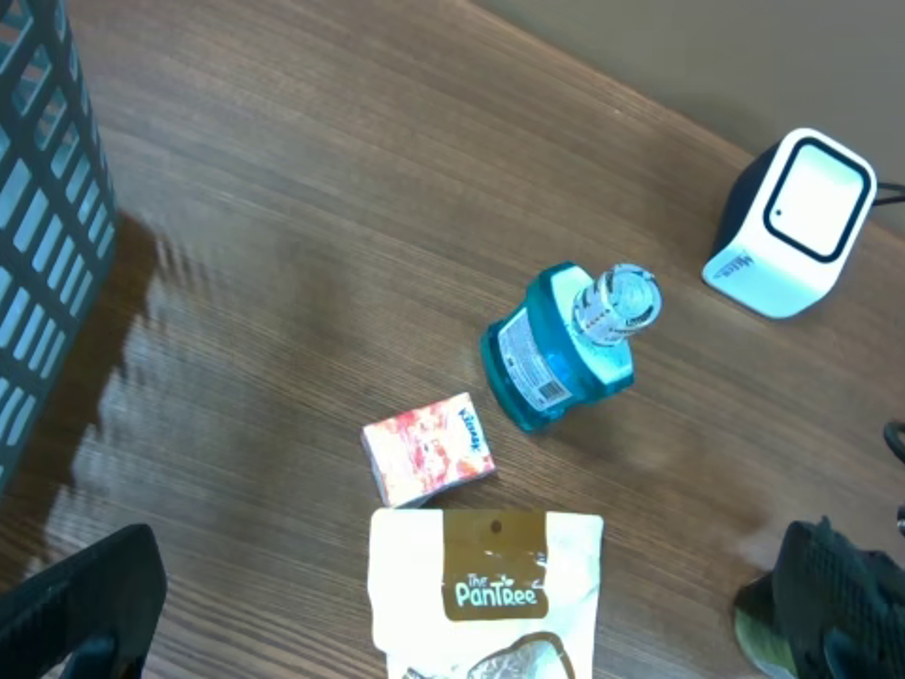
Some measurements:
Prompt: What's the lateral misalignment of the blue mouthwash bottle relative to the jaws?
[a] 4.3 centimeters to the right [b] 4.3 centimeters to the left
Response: a

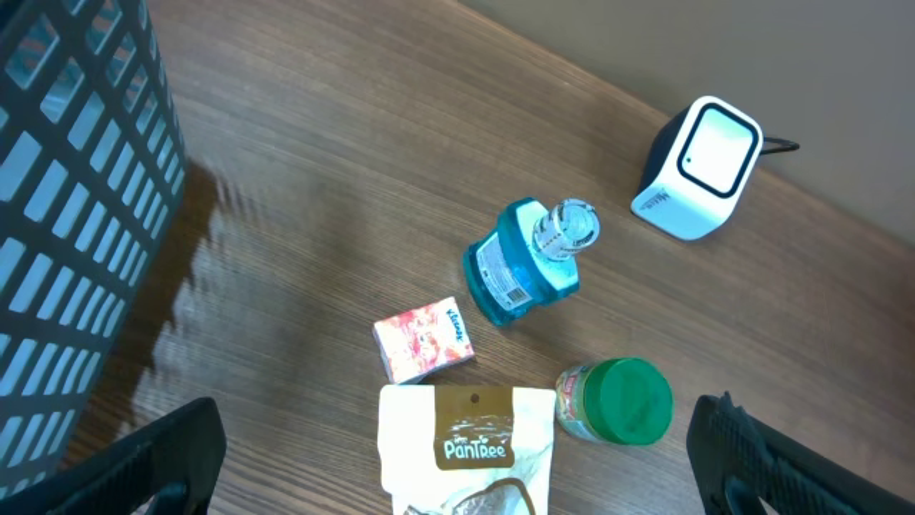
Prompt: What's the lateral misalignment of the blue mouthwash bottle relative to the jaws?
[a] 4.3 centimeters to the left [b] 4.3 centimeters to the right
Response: b

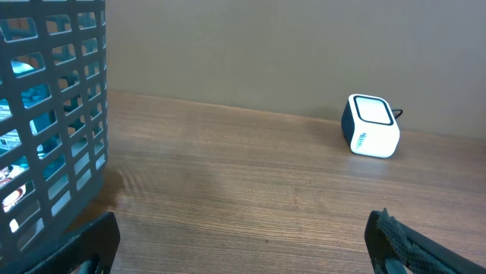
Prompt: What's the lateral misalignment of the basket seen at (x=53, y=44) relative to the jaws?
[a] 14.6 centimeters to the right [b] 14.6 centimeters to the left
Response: b

